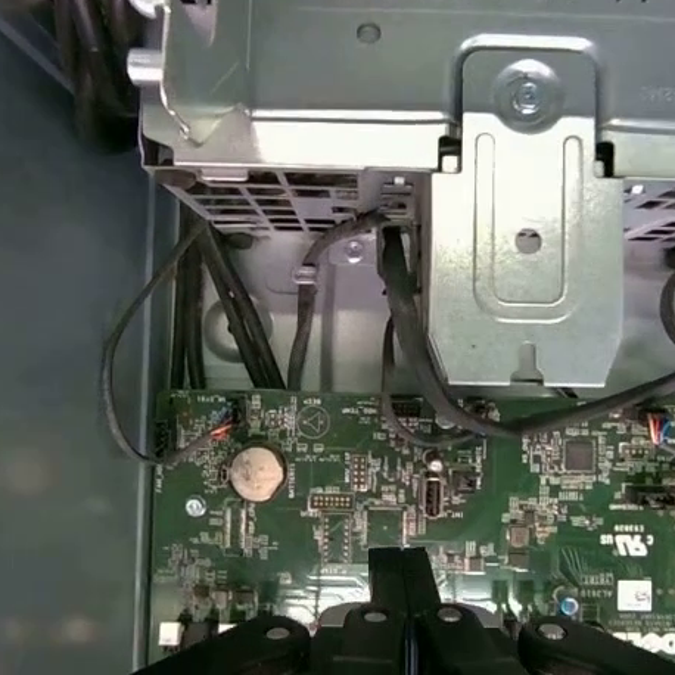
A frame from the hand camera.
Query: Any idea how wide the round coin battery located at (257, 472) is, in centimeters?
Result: 2.1 cm
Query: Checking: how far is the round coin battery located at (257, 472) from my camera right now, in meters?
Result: 0.216 m
